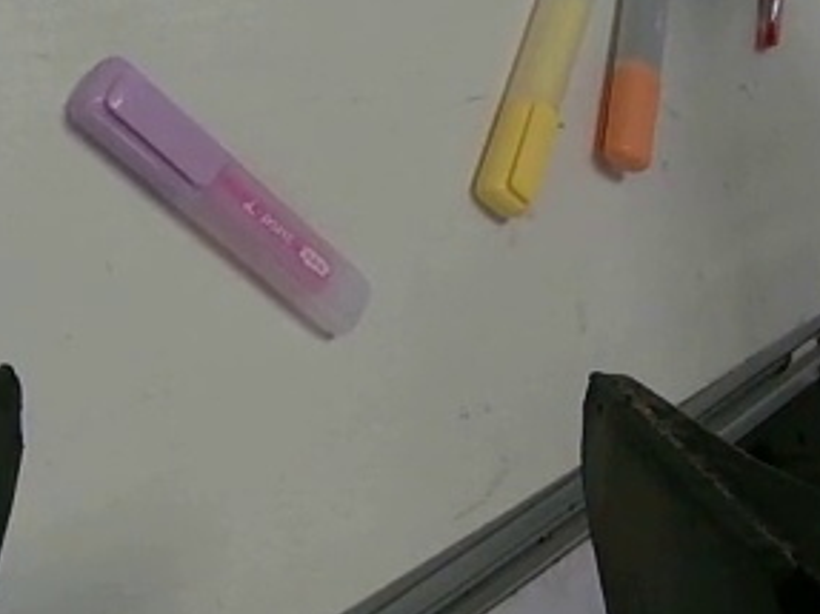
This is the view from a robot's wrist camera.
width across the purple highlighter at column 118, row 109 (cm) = 2.2
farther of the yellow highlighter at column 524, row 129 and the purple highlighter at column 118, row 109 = yellow highlighter
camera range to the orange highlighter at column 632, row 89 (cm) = 47.6
